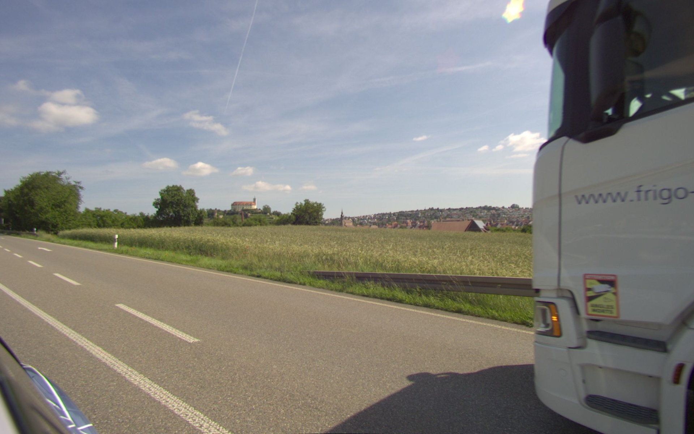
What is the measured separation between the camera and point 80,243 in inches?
1234

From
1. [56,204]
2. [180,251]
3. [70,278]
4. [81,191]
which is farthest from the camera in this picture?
[81,191]

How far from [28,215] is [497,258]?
78702 mm

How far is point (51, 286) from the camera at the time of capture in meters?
8.78

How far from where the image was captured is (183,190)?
231 ft

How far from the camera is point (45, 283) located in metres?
9.36

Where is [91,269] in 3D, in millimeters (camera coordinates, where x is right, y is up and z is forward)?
(-8626, -1812, 12438)

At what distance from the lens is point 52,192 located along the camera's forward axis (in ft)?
210

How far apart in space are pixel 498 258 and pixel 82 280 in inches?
561

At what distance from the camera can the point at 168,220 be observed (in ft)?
235

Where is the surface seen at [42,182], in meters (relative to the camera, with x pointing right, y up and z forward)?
(-55.50, 6.04, 66.83)

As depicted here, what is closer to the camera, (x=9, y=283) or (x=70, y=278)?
(x=9, y=283)

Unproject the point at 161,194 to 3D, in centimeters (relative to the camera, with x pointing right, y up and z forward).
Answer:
(-3519, 414, 7062)

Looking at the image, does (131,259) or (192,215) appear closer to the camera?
(131,259)

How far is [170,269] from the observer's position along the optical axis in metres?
12.6

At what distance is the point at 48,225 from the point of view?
188 ft

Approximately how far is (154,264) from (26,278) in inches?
190

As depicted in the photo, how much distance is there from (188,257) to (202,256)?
66cm

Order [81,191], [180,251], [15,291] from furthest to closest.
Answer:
1. [81,191]
2. [180,251]
3. [15,291]

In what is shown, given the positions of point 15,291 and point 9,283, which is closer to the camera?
point 15,291

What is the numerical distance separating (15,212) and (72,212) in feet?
94.7

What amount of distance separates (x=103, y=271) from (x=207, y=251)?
6946mm

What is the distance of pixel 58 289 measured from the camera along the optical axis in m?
8.44
